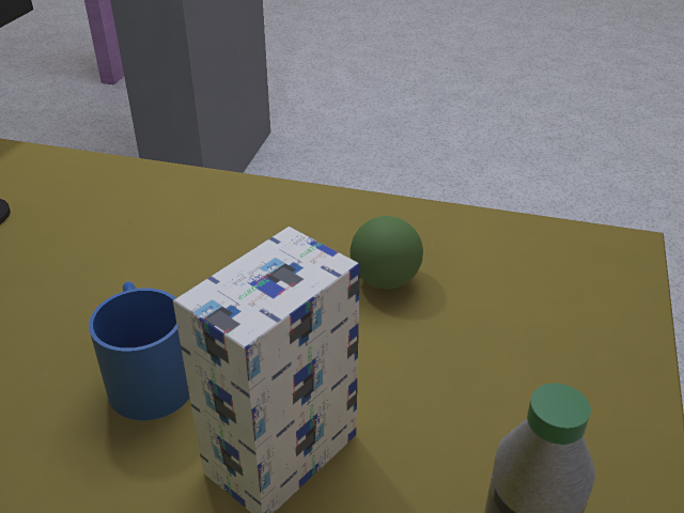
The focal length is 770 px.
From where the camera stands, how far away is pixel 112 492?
0.540 m

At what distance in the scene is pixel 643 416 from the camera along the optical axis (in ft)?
1.958

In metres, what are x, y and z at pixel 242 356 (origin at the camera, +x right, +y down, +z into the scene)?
(-0.055, 0.055, 0.426)

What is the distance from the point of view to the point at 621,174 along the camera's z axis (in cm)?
205.6

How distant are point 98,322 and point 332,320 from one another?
205mm

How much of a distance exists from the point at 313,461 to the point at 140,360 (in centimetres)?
14.3

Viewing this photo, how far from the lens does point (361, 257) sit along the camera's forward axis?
2.233ft

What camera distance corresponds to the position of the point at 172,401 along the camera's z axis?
23.25 inches

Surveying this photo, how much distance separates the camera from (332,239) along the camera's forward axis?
0.775 m

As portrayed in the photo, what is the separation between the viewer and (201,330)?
44.5cm

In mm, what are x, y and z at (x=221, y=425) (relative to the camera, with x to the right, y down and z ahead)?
(-77, 108, 490)

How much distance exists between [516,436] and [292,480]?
18.0 cm

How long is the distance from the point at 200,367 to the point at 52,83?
2285 mm

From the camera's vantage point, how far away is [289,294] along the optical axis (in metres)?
0.455

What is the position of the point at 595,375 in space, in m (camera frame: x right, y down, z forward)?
(0.206, 0.097, 0.630)

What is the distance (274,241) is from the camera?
0.496 meters
